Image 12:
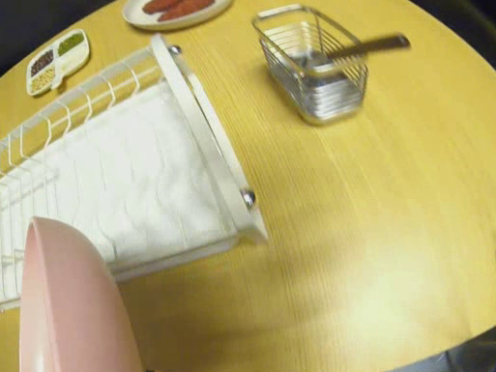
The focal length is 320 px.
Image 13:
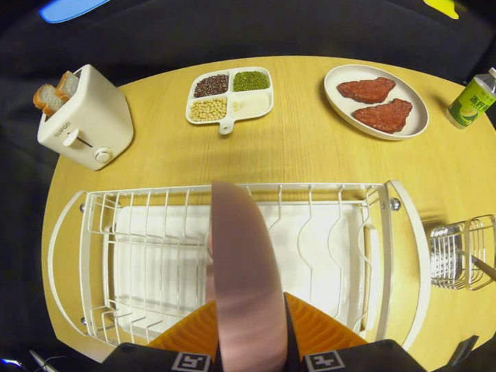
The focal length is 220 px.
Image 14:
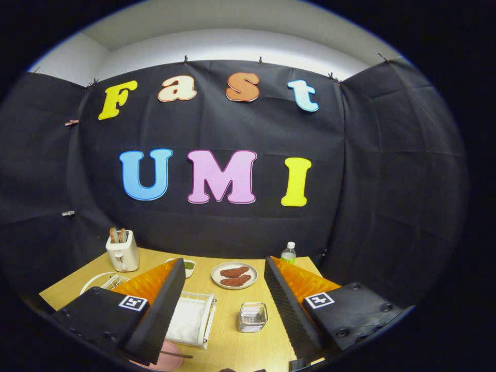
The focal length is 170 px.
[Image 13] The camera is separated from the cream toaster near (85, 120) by 26.3 cm.
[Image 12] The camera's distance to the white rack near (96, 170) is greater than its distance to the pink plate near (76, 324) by 29.9 cm.
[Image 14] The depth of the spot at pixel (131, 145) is 76.0 cm.
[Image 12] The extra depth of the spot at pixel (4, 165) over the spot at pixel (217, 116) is 7.0 cm.
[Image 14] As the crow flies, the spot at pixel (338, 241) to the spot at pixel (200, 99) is 124.9 cm.
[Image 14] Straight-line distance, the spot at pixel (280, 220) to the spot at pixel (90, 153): 128.4 cm.
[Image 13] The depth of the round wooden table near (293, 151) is 33.1 cm.
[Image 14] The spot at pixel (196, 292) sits 49.9 cm from the camera.
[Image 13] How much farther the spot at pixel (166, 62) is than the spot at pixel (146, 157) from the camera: 9.7 cm.
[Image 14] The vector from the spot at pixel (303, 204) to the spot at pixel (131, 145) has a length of 103.7 cm.
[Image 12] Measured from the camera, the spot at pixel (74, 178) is 37.7 cm away.
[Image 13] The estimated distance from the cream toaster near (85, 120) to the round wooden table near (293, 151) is 33.0 cm.
